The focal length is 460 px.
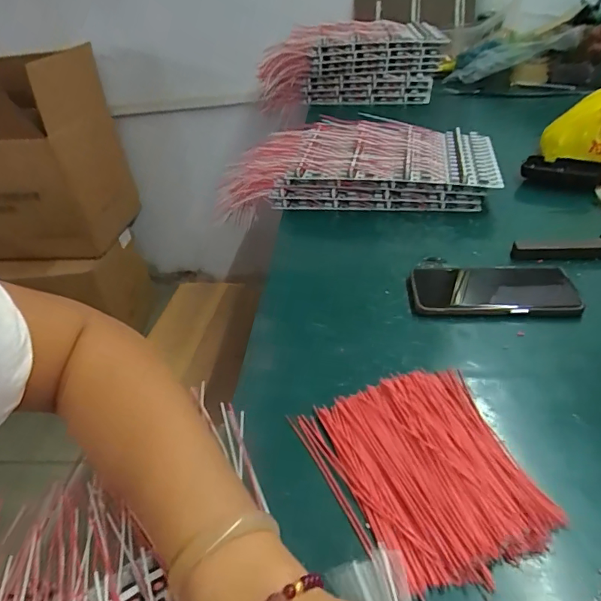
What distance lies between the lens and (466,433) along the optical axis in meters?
0.344

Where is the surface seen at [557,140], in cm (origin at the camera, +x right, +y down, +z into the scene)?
(36.8, -22.9, 66.1)

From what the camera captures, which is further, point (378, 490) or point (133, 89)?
point (133, 89)

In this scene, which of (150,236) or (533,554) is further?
(150,236)

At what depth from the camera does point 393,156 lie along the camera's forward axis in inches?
26.15

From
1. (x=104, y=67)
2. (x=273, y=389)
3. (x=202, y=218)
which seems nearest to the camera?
(x=273, y=389)

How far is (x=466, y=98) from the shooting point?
0.929m

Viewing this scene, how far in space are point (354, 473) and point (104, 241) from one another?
133.1 cm

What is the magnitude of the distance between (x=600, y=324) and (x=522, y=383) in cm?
11.6

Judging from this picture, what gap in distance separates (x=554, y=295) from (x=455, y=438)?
0.728 feet

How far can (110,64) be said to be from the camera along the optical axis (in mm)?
1224

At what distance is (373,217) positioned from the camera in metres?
0.648

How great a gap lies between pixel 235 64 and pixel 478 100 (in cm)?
52.8

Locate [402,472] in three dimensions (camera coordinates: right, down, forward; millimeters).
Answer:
(71, 120, 322)

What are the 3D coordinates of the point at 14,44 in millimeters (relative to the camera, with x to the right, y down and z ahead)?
(-780, -698, 1259)

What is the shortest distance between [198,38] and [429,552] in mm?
1003

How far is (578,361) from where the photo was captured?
1.339ft

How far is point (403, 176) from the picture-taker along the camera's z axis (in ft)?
2.042

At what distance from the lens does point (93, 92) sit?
1.286m

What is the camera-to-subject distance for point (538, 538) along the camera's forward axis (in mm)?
289

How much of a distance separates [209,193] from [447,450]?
1291 mm

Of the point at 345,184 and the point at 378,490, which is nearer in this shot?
the point at 378,490

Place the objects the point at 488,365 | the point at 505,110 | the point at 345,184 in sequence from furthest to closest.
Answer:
the point at 505,110 → the point at 345,184 → the point at 488,365
